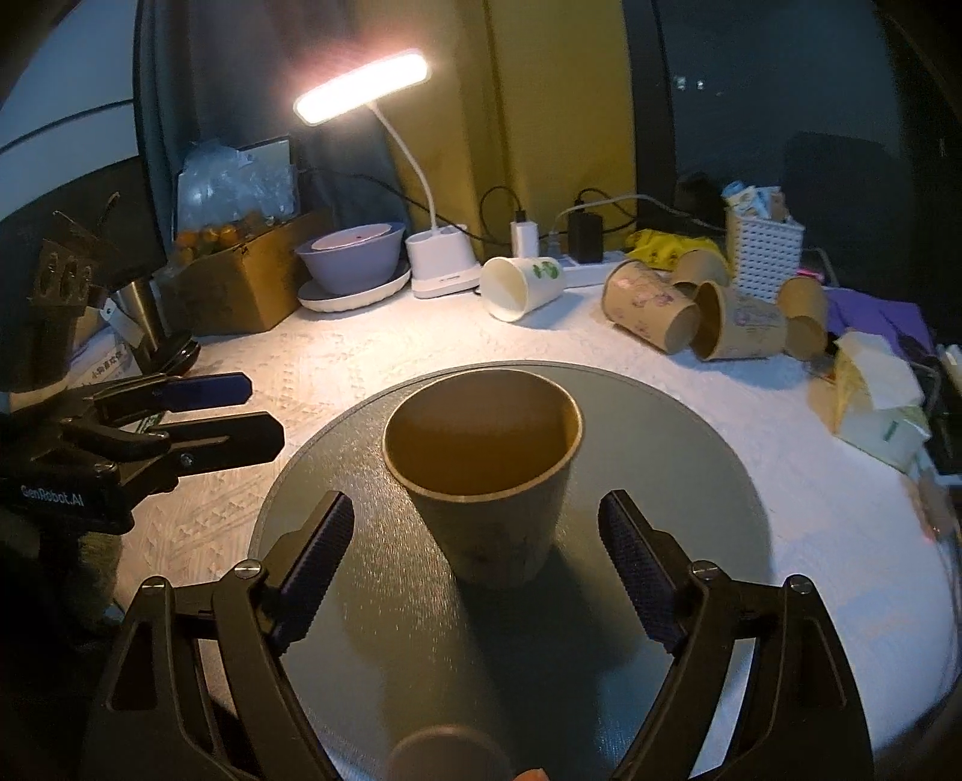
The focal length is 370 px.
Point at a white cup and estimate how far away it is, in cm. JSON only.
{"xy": [516, 286], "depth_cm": 37.4}
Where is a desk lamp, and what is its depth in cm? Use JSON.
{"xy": [445, 267], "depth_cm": 50.7}
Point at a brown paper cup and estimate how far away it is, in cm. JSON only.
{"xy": [639, 302], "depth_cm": 30.4}
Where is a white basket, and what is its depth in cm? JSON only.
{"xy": [763, 248], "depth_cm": 32.9}
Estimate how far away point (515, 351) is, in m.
0.35
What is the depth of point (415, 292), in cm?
48.8
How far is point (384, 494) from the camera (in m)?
0.22
